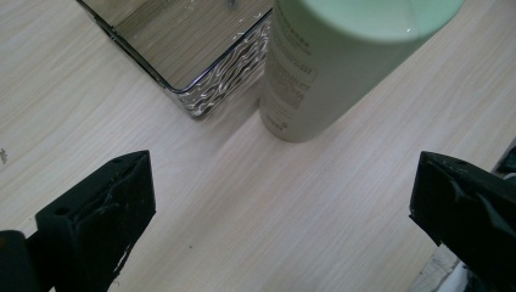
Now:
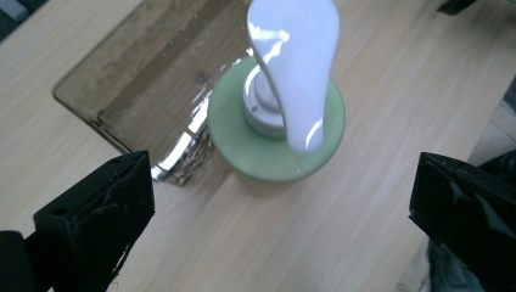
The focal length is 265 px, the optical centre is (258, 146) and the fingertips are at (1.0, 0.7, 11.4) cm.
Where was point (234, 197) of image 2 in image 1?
[258, 137]
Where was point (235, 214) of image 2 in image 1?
[257, 157]
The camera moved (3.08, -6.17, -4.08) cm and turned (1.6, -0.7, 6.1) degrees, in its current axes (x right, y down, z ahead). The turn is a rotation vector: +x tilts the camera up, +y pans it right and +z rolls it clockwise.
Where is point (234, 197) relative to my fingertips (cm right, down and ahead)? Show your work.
In image 1: (258, 137)
Lens distortion: small
With the camera's turn undone = (258, 137) rotated by (-1.6, 0.7, -6.1) degrees = (261, 144)
Disparity in y = 144 - 197 = -53 px
Pixels from centre = 144 - 146 = -2 px
Depth = (focal length * move down - pixels from centre * move ahead) / disparity = (265 * (-6.17) - (-2) * (-4.08)) / (-53) = (-1635.05 - 8.16) / (-53) = -1643.21 / (-53) = 31.0 cm
Right of the camera = (x - centre x) * depth / focal length = (234 - 258) * 31.0 / 265 = -2.8 cm
Down from the camera = (y - centre y) * depth / focal length = (197 - 146) * 31.0 / 265 = 6.0 cm
Offset = (right, down, depth) - fingertips = (-2.8, 6.0, 31.0) - (1.0, 0.7, 11.4) = (-3.8, 5.3, 19.6) cm
Would the fingertips close on that exact spot? no
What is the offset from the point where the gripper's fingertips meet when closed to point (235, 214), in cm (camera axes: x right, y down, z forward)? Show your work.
In image 1: (257, 157)
Lens distortion: small
With the camera's turn undone = (257, 157) rotated by (-1.6, 0.7, -6.1) degrees = (262, 164)
Disparity in y = 164 - 214 = -50 px
Pixels from centre = 164 - 146 = 18 px
Depth = (focal length * move down - pixels from centre * move ahead) / disparity = (265 * (-6.17) - 18 * (-4.08)) / (-50) = (-1635.05 - (-73.44)) / (-50) = -1561.61 / (-50) = 31.2 cm
Right of the camera = (x - centre x) * depth / focal length = (235 - 258) * 31.2 / 265 = -2.7 cm
Down from the camera = (y - centre y) * depth / focal length = (214 - 146) * 31.2 / 265 = 8.0 cm
Offset = (right, down, depth) - fingertips = (-2.7, 8.0, 31.2) - (1.0, 0.7, 11.4) = (-3.7, 7.3, 19.8) cm
Would the fingertips close on that exact spot? no
